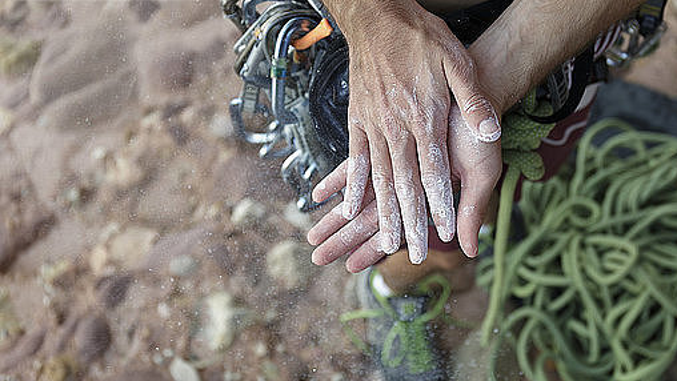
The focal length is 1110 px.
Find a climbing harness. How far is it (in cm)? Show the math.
Location: (319, 69)
Opposite edges: (243, 77), (659, 37)
Size in the image = √((659 - 243)² + (77 - 37)²) = 418 px
Actual size ≈ 31.7 cm
Distance = focal length × actual size / size in the image = 1110 × 31.7 / 418 = 84.2 cm
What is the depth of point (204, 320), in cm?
89.1
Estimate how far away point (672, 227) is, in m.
1.250
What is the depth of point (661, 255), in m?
1.234
